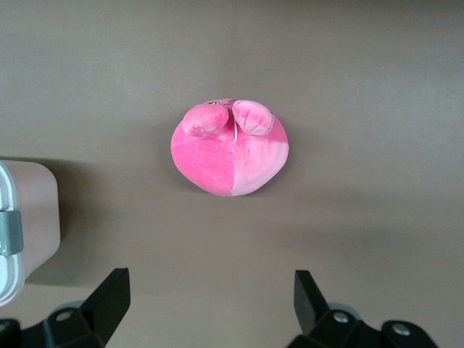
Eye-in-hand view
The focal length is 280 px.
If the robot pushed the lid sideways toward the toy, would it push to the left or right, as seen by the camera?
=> right
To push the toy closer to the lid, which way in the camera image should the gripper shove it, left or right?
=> left
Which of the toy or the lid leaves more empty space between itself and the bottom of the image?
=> the toy
